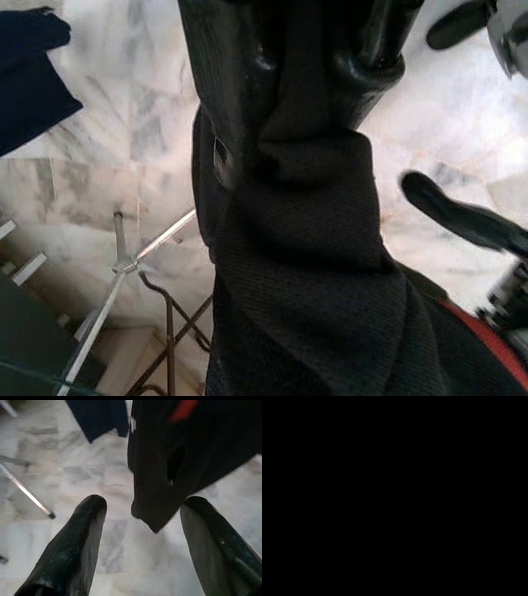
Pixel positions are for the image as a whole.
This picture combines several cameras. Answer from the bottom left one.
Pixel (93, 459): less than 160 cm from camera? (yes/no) yes
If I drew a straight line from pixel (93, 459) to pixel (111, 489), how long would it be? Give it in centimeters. A straight line from pixel (93, 459) to pixel (111, 489) would be 24 cm long.
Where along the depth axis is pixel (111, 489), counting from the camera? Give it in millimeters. From the lens, pixel (111, 489) is about 879 mm away.
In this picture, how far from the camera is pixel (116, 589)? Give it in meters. The depth of pixel (116, 589) is 0.70 m.
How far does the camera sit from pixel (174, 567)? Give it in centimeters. Relative to the camera, pixel (174, 567) sits at a depth of 71 cm.
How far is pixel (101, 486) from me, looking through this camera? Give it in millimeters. The range from the camera to pixel (101, 486) is 894 mm.
